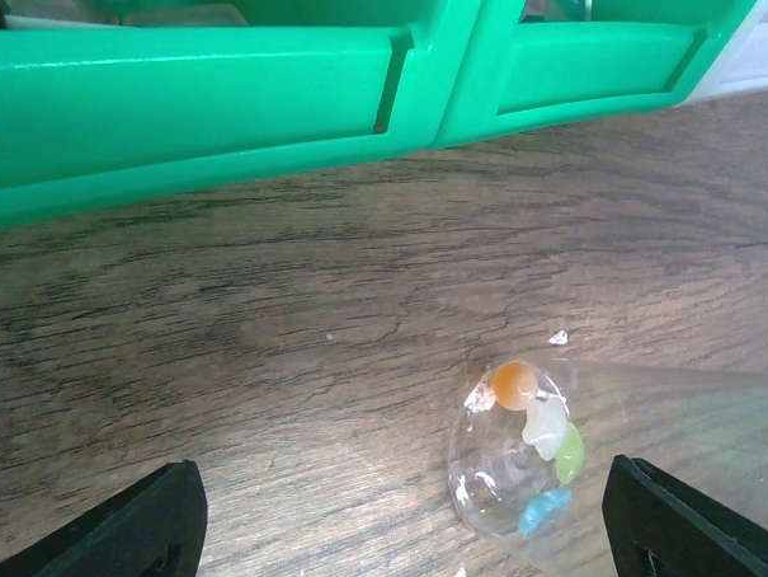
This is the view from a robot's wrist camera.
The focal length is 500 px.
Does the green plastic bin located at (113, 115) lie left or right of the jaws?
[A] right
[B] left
B
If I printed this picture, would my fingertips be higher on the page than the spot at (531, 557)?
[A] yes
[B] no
A
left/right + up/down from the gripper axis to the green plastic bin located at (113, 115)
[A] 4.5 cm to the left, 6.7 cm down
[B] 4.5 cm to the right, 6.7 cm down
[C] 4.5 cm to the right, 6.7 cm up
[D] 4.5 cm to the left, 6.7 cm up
D
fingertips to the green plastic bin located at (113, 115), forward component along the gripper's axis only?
1.0 cm.
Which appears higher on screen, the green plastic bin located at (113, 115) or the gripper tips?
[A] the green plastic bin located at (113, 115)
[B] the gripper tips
A
